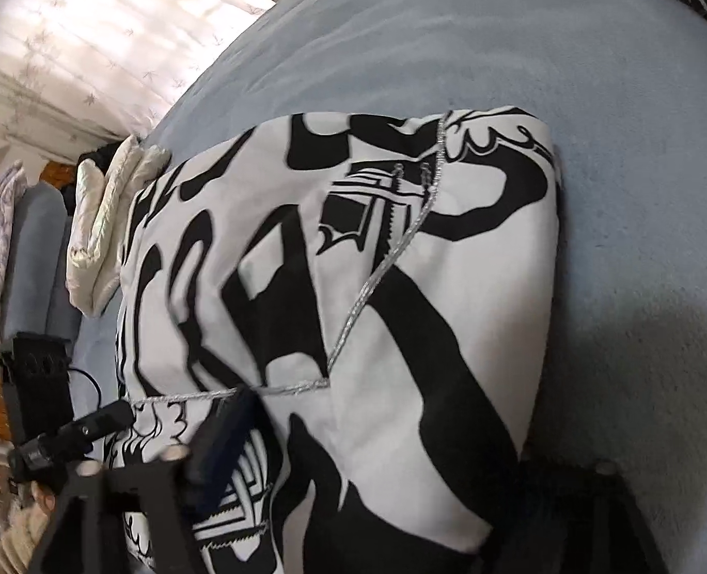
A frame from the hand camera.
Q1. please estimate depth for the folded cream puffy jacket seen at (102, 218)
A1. Roughly 15.4 inches.

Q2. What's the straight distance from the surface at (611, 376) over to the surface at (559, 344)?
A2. Roughly 0.9 inches.

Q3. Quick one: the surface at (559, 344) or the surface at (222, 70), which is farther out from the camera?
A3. The surface at (222, 70).

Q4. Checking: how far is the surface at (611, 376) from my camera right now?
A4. Roughly 2.9 inches.

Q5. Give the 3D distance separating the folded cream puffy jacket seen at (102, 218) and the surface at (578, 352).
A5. Roughly 23.3 inches.

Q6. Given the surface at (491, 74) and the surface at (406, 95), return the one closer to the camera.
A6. The surface at (491, 74).

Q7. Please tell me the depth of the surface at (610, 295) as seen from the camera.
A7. Roughly 3.3 inches.

